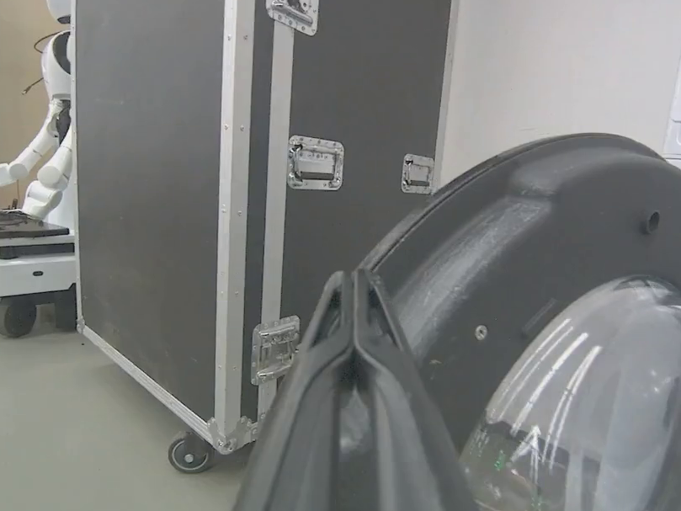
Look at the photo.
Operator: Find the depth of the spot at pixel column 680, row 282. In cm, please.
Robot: Somewhere near 26.1 centimetres.
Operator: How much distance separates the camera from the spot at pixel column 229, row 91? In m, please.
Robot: Depth: 0.695 metres.
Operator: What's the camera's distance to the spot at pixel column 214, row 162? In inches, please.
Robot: Looks like 29.1 inches.
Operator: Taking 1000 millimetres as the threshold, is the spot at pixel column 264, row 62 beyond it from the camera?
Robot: Nope
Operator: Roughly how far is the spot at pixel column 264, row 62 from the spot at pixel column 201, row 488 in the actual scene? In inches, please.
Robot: Approximately 34.7 inches.
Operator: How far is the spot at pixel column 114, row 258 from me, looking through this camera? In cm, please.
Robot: 105.2 centimetres.
